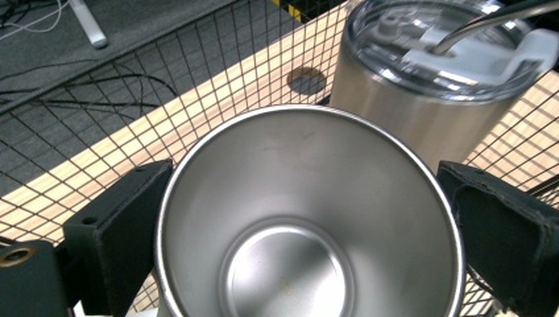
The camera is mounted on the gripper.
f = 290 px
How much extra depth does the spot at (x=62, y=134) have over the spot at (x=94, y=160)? 0.710 m
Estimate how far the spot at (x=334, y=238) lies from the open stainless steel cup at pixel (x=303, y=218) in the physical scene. 0.014 m
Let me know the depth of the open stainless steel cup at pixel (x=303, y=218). 0.119 m
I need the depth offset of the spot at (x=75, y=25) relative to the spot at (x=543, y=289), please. 1.333 m
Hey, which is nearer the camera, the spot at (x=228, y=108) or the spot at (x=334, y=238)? the spot at (x=334, y=238)
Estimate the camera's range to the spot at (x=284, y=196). 0.115 m
